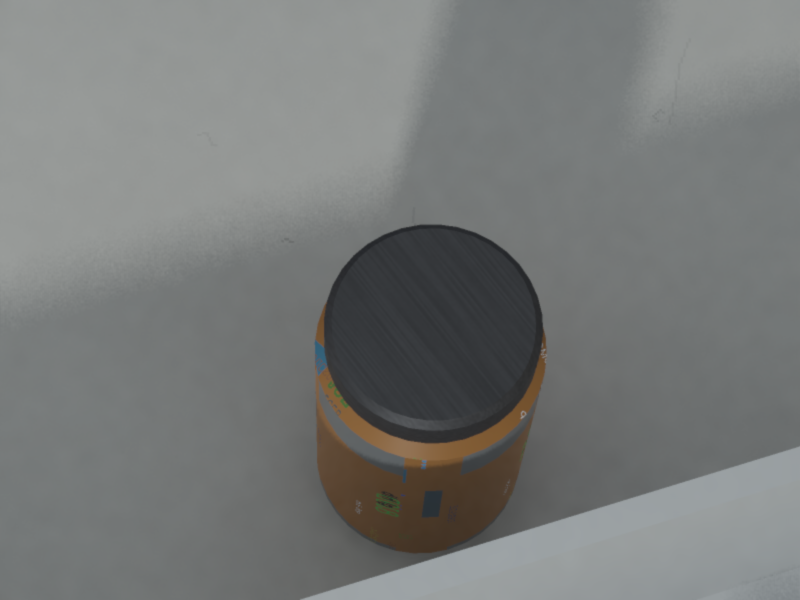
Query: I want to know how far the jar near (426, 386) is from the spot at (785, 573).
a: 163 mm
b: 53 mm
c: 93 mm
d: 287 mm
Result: a
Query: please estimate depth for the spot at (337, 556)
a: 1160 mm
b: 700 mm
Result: b
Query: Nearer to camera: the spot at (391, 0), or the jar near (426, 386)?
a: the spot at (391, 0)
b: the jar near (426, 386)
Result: b
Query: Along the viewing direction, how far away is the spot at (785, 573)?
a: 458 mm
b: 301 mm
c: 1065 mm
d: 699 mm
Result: d
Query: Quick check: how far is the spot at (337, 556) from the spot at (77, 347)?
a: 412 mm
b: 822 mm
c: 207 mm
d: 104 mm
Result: d
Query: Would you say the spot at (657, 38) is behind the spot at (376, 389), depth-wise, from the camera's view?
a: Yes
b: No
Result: a
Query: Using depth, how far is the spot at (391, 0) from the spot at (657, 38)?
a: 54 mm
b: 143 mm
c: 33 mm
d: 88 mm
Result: d
